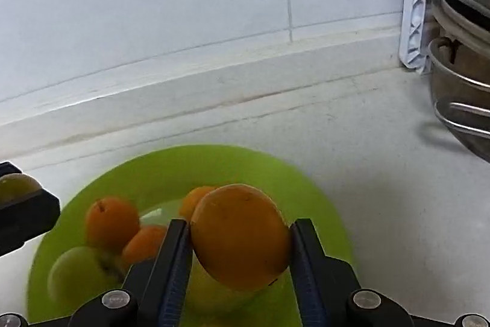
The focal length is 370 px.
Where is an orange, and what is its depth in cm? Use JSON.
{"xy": [239, 232], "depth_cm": 10.5}
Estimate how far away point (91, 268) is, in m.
0.193
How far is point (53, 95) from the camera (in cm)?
34.3
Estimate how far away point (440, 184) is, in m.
0.264
